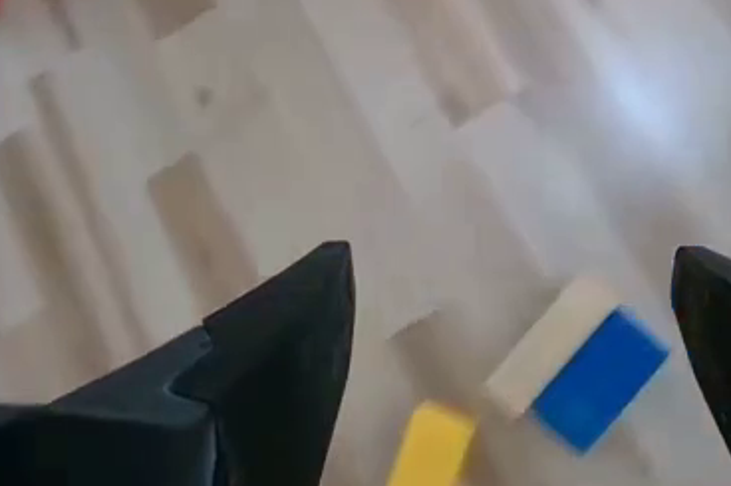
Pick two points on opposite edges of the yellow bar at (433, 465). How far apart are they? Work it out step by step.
True size ≈ 3.2 cm
Endpoints: (397, 454), (461, 474)
Apparent size = √((461 - 397)² + (474 - 454)²) = 67 px
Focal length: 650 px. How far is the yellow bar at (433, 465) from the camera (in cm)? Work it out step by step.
Distance from the camera = focal length · true size / apparent size = 650 · 3.2 / 67 = 31.0 cm
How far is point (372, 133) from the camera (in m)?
0.366
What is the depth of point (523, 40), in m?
0.361
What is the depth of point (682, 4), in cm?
35.0
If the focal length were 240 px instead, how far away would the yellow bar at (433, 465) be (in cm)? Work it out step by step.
Distance from the camera = focal length · true size / apparent size = 240 · 3.2 / 67 = 11.5 cm
